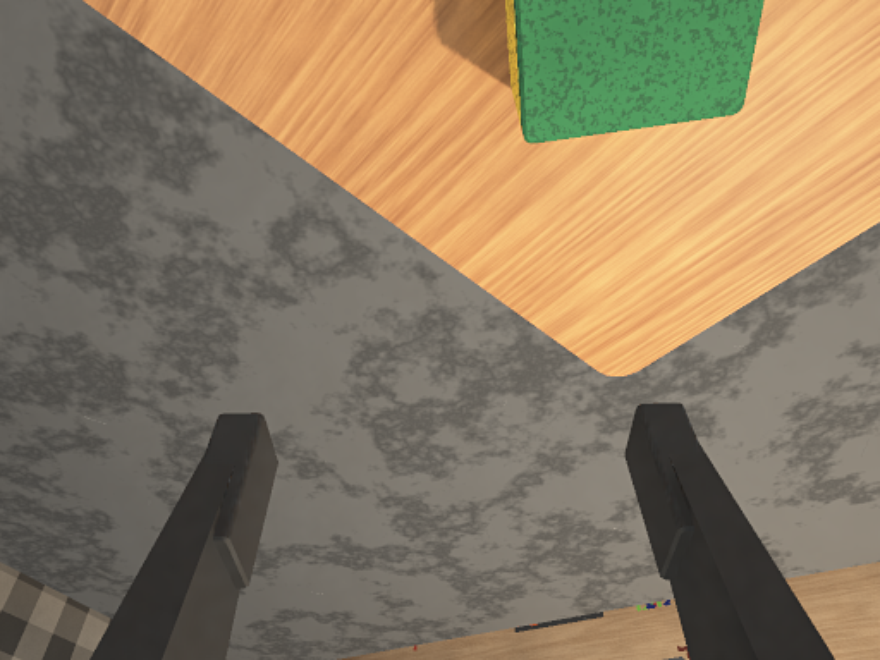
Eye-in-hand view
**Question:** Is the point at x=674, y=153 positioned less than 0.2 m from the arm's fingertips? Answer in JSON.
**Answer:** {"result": true}

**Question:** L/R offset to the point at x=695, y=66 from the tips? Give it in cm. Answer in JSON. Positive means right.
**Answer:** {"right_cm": 6.5}

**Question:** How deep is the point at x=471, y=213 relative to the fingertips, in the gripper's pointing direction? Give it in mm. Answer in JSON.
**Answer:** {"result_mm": 130}

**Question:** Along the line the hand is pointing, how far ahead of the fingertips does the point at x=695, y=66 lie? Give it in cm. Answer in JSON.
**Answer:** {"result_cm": 9.0}

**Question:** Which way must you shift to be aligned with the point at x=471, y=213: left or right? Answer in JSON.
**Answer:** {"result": "right"}

